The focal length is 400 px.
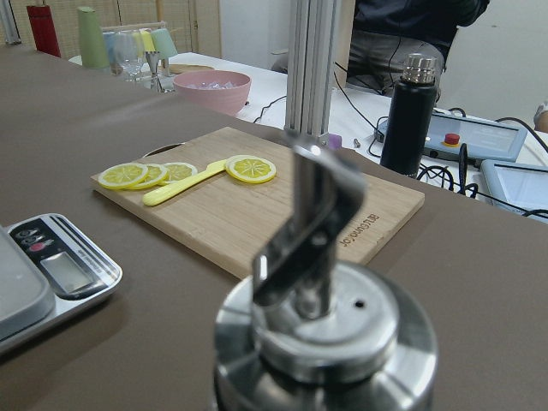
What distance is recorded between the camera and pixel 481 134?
0.895 meters

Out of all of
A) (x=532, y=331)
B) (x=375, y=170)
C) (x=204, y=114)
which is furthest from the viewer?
(x=204, y=114)

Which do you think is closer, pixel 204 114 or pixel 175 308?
pixel 175 308

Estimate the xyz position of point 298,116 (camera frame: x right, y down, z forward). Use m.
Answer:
(0.035, -0.132, 0.591)

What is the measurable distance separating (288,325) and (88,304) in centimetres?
21.6

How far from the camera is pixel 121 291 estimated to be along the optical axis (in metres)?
0.339

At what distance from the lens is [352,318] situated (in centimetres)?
15.1

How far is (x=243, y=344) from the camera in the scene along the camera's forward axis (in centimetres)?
15.3

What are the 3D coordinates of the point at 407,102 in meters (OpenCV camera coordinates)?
(0.220, -0.170, 0.659)

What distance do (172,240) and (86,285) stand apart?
0.104 metres

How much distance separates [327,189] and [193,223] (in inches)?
11.46

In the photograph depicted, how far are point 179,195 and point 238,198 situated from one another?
0.067 metres

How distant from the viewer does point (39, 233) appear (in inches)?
14.60

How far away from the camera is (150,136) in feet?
2.093

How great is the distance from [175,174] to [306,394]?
384 millimetres

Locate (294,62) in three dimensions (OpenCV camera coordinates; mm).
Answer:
(28, -199, 558)

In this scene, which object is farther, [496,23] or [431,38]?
[496,23]

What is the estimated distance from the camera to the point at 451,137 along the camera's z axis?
81.0cm

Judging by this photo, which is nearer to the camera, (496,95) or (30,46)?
(30,46)

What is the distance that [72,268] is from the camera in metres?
0.331

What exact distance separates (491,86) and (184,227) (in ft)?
7.243

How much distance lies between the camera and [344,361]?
0.446 ft

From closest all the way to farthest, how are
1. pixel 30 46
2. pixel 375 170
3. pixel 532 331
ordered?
pixel 532 331 → pixel 375 170 → pixel 30 46
